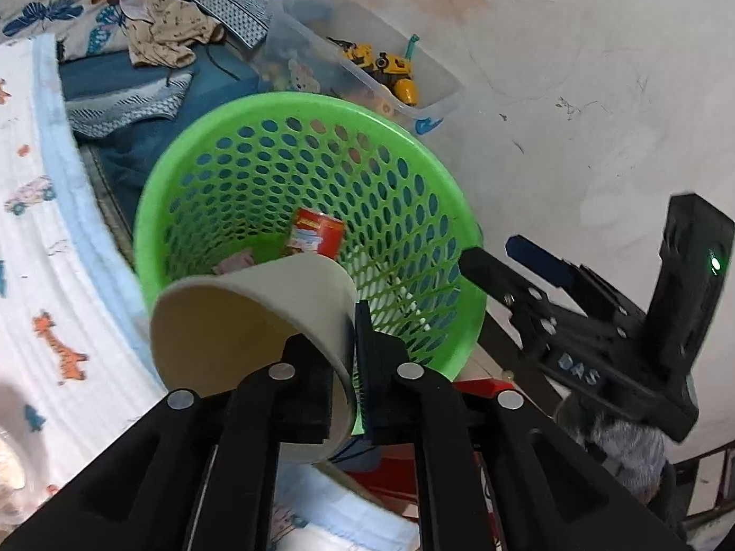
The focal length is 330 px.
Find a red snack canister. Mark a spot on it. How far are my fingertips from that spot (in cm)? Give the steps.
Where the fingertips would meet: at (340, 312), depth ≈ 13.1 cm
Red snack canister: at (317, 233), depth ≈ 35.0 cm
Ahead = object depth - fingertip depth = 35.0 - 13.1 = 21.9 cm
Right of the fingertips ≈ -2.5 cm
Down from the fingertips ≈ -2.8 cm
Distance = sqrt(ahead^2 + right^2 + down^2) = sqrt(21.9^2 + (-2.5)^2 + (-2.8)^2) = 22.2 cm
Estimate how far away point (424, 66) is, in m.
0.734
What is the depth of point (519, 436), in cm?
5.3
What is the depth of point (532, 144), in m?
0.688
